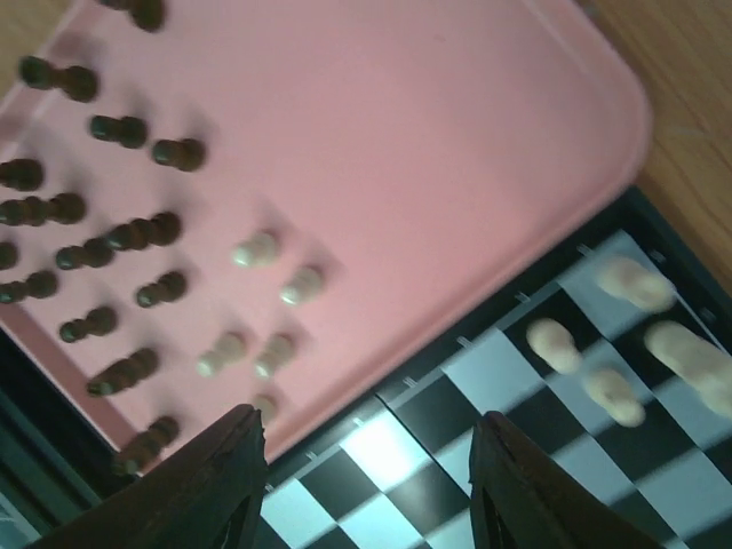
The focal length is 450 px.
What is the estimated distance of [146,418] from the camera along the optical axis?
9.94 inches

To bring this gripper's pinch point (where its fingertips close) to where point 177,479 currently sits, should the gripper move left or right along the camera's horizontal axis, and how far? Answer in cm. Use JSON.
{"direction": "left", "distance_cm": 2.6}

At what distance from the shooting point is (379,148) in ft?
0.665

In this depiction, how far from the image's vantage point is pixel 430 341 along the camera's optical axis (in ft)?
0.665

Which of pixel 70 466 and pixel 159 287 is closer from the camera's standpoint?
pixel 159 287

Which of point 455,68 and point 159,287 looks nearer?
point 455,68

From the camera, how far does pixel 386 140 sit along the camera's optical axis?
20.1cm

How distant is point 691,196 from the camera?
0.187 meters

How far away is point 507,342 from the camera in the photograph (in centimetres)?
19.7

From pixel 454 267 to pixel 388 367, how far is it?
56 millimetres

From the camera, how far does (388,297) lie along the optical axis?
0.705ft

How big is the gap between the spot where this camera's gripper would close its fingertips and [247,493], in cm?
2.7

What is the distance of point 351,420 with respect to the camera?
218 millimetres

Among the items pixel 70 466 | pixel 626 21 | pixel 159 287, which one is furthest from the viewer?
pixel 70 466

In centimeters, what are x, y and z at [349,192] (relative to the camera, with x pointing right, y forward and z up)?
(-0.8, 20.9, 3.8)

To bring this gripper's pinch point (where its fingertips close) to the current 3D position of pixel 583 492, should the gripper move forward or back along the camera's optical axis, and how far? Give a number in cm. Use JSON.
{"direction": "back", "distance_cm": 3.5}

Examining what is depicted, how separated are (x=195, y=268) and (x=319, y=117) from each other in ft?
0.324

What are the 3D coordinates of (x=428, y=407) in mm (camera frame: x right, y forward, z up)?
(29, 209, -62)

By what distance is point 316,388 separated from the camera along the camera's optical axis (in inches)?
9.07

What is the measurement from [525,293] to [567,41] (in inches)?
4.09

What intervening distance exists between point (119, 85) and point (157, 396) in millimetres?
164

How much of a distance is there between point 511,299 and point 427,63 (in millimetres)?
108

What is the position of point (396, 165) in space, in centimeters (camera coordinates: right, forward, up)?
(1.3, 20.3, 4.9)

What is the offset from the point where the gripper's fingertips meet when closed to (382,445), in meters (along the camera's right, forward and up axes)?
(0.007, 0.122, -0.050)

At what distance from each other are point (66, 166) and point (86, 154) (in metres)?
0.013

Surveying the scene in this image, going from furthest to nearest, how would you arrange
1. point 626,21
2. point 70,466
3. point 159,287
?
point 70,466 > point 159,287 > point 626,21
